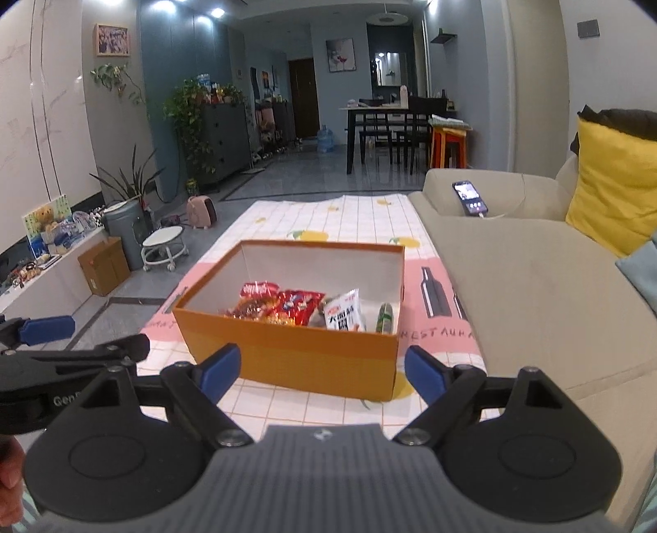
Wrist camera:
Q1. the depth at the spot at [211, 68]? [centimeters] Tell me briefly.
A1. The estimated depth of the spot at [211, 68] from the camera is 300.8 cm.

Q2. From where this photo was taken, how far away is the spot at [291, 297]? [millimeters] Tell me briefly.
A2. In this image, the depth of the spot at [291, 297] is roughly 467 mm.

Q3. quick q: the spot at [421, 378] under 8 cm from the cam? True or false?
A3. false

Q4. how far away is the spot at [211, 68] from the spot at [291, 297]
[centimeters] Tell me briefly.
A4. Between the spot at [291, 297] and the spot at [211, 68], the distance is 391.0 cm.

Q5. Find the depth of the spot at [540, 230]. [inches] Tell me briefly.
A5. The distance between the lens and the spot at [540, 230] is 29.4 in.

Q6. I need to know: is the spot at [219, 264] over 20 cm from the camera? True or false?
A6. true

